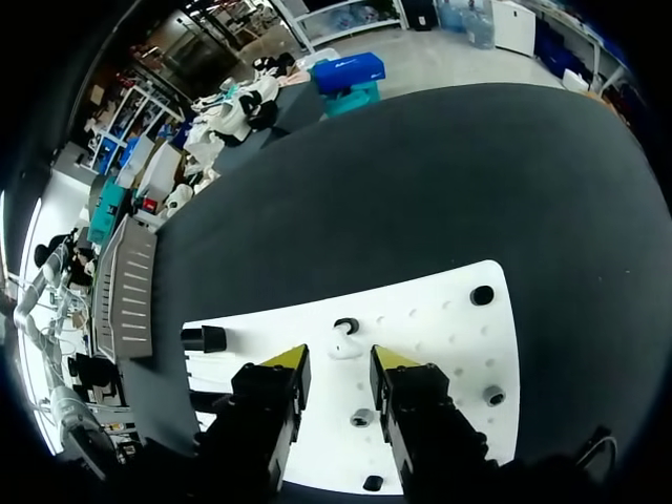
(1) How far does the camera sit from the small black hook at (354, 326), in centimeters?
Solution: 12.7 centimeters.
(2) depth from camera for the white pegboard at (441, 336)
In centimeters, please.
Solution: 11.3 centimeters.
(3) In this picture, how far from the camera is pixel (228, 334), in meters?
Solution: 0.170 meters.
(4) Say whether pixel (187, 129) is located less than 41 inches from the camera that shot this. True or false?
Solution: False.
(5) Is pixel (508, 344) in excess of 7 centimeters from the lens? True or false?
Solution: True.
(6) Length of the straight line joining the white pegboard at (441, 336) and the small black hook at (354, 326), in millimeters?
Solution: 52 millimeters.
